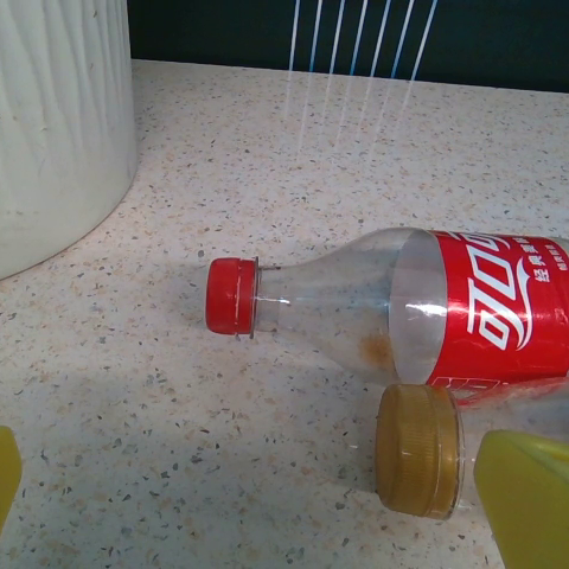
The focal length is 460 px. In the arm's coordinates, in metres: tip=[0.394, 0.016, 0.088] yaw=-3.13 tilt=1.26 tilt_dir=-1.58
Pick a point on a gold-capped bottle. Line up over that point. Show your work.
Gold-capped bottle: at (417, 451)
Where the gripper would land: (234, 557)
Error right in the image ≈ 0.051 m
Error up in the image ≈ 0.018 m
Image right, in the arm's axes = (cos(yaw), sin(yaw)) = (cos(-3.13), sin(-3.13)) = (-1.000, -0.012)
Image up, in the arm's axes = (-sin(yaw), cos(yaw)) = (0.012, -1.000)
Move = error right · image right + error up · image up = 0.051 · (-1.000, -0.012) + 0.018 · (0.012, -1.000) = (-0.051, -0.019) m
New position = tip + move = (0.394, 0.016) + (-0.051, -0.019) = (0.343, -0.003) m
Distance to move = √((-0.051)² + (-0.019)²) = 0.054 m
Lined up already (within 0.02 m)? 0.054 ≥ 0.02, so no
